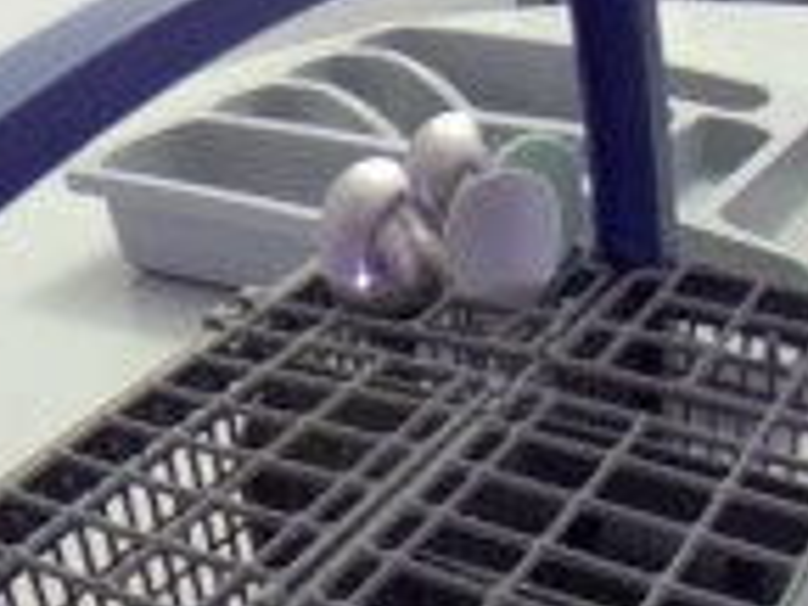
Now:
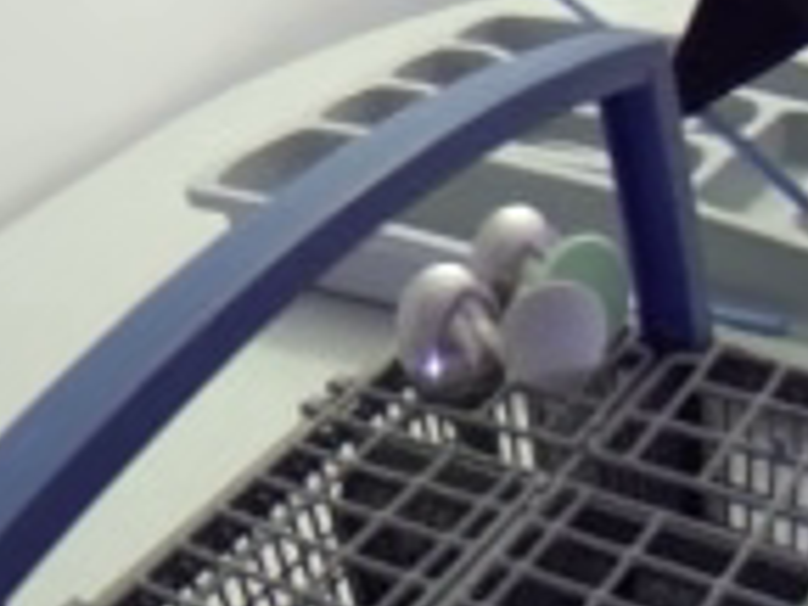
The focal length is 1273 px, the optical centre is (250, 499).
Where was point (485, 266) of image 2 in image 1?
[421, 174]
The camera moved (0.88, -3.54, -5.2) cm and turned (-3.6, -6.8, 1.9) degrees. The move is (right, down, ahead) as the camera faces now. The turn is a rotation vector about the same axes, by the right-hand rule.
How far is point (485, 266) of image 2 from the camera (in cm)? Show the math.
Same point in image 1: (421, 174)
Lens distortion: too large to triangulate
Depth ≈ 33.4 cm
